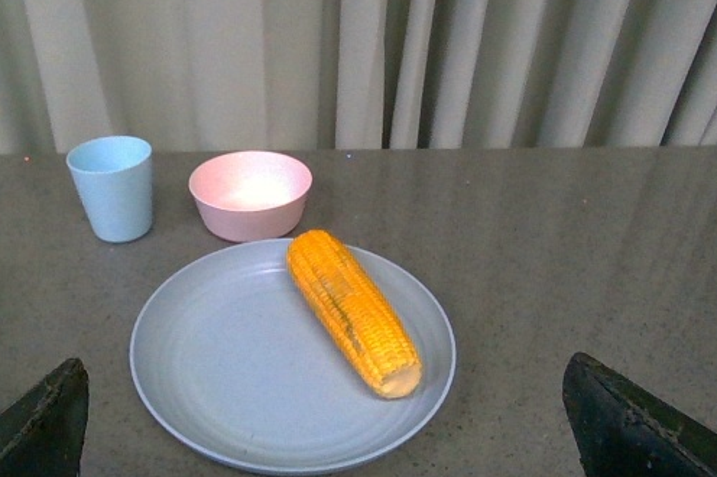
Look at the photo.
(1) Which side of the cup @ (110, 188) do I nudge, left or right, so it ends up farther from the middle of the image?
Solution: right
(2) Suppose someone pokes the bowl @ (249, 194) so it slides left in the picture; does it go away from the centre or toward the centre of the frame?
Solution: away from the centre
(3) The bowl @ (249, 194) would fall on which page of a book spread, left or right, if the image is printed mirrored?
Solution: right
